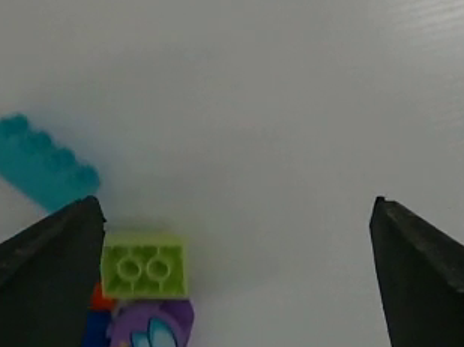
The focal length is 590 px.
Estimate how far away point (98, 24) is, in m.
0.318
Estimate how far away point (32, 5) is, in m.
0.319
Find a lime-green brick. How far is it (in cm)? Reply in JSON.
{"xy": [143, 266], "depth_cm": 31.8}
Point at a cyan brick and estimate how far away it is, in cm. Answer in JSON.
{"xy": [35, 162], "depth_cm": 30.0}
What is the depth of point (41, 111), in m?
0.329
